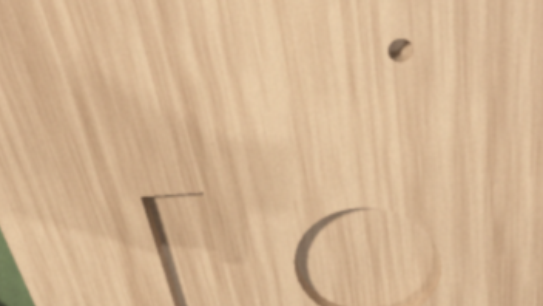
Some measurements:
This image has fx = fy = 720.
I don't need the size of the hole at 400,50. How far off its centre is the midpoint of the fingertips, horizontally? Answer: ~0.06 meters
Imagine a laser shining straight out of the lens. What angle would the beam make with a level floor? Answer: ~59 degrees
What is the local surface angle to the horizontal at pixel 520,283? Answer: ~0 degrees
